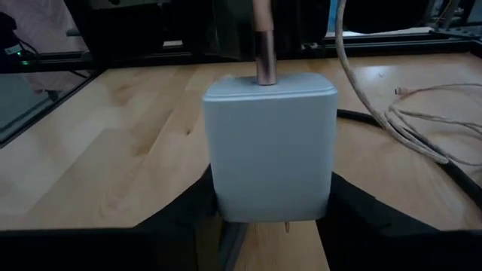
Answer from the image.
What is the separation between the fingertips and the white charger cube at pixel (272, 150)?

1.6 in

